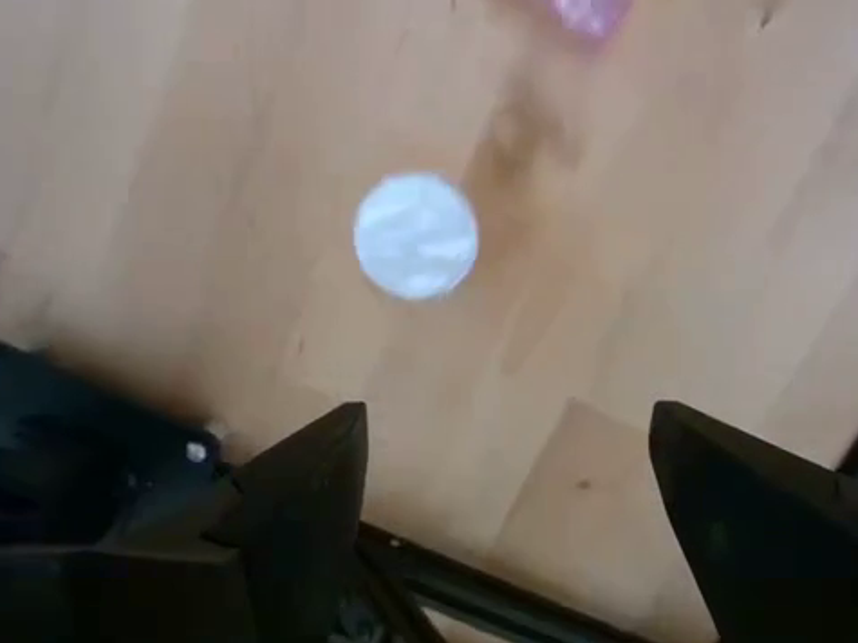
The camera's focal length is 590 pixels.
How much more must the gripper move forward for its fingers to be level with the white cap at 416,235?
Approximately 11.2 centimetres
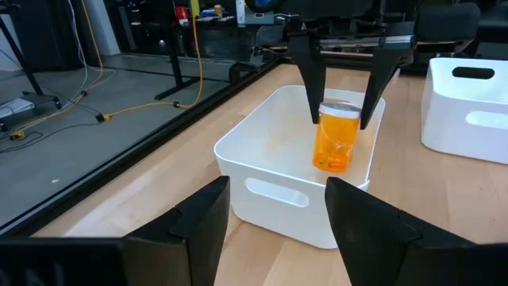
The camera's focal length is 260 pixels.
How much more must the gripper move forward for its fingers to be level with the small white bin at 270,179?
Approximately 9.1 centimetres
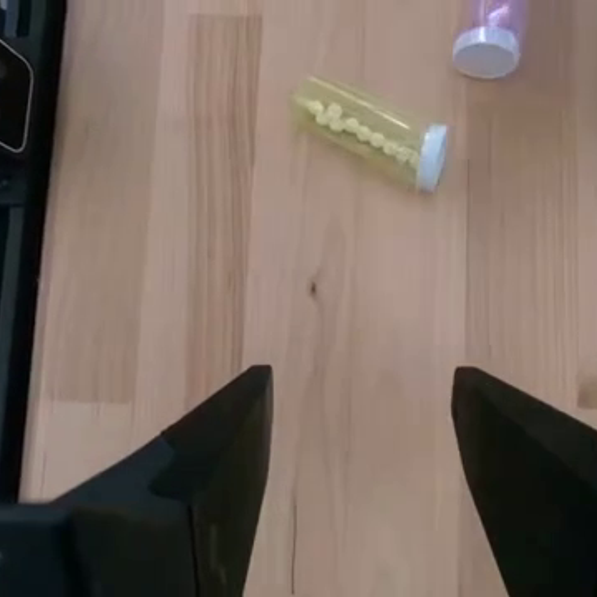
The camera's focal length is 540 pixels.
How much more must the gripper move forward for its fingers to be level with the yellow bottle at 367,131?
Approximately 14.9 centimetres
